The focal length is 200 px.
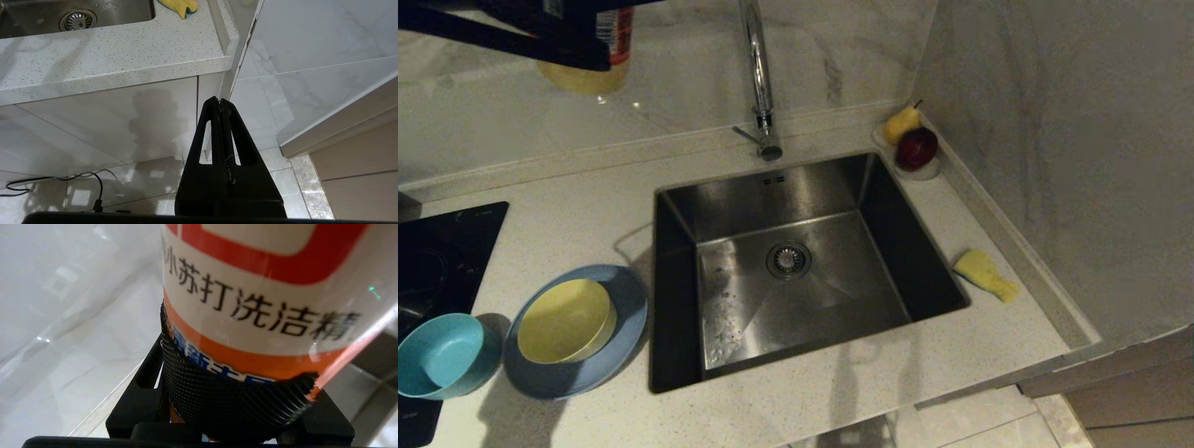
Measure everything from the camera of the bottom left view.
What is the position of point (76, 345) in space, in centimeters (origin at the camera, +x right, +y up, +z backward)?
(-26.7, -1.4, -43.3)

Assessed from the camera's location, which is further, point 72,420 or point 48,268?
point 72,420

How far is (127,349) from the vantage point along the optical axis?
0.537 m

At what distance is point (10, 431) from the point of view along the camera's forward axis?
1.431 feet

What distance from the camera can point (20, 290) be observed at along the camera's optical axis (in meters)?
0.319

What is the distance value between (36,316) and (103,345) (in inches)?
5.93

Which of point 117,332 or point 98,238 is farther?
point 117,332

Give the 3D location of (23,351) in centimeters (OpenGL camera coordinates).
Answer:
(-32.6, -2.4, -36.9)

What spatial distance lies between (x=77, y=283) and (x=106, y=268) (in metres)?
0.060

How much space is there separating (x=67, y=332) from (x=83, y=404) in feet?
0.752

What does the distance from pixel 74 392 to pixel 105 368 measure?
9.2cm

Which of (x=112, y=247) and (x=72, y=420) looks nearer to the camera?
(x=112, y=247)

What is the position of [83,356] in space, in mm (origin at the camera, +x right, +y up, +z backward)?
(-266, -41, -461)

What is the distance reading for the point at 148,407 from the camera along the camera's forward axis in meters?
0.079

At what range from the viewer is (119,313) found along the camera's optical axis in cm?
46.4

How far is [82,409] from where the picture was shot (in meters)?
0.539

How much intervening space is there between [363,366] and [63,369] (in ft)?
2.335

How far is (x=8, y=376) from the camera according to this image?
372 mm

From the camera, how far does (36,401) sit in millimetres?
439

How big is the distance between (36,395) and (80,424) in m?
0.176

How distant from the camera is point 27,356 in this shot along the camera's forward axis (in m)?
0.377
